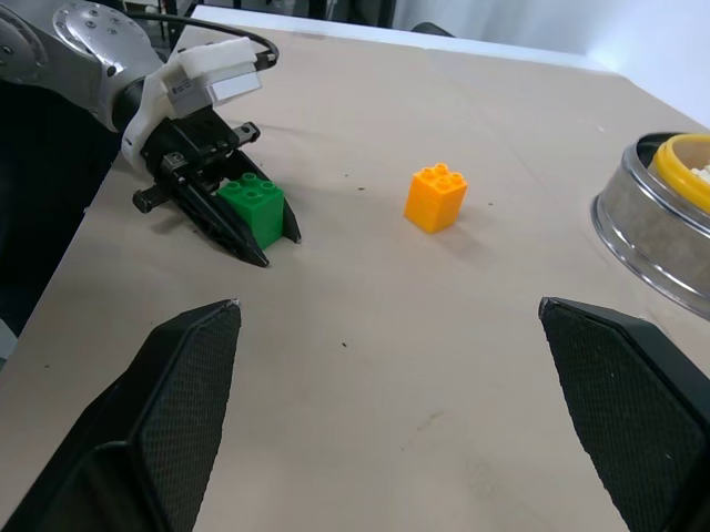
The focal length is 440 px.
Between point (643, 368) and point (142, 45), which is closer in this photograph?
point (643, 368)

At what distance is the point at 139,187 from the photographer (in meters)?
0.313

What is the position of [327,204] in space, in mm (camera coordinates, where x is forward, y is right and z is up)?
(332, -16, 46)

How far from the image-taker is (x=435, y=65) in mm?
649

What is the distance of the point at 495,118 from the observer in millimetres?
519

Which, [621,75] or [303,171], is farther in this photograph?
[621,75]

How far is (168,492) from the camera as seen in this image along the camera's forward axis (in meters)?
0.063

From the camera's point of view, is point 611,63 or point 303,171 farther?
point 611,63

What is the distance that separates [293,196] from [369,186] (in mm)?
66

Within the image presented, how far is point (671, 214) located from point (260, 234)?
0.919 ft

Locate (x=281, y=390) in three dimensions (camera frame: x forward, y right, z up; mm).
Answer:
(209, -33, -60)

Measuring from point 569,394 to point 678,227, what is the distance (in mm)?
282

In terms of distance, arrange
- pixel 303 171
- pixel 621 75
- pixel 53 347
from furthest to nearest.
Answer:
pixel 621 75 → pixel 303 171 → pixel 53 347

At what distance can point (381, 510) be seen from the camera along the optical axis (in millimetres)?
175

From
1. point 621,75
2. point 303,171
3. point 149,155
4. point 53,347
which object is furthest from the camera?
point 621,75

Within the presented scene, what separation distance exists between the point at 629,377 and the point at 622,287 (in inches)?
11.28

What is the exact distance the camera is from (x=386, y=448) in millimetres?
195

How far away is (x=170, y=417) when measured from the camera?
0.210 feet

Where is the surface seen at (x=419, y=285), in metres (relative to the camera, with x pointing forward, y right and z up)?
(0.279, 0.045, -0.013)

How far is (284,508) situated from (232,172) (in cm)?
21.1

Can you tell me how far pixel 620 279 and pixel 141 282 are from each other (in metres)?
0.326

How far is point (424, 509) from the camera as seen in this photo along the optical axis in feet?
0.583

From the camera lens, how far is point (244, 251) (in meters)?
0.268
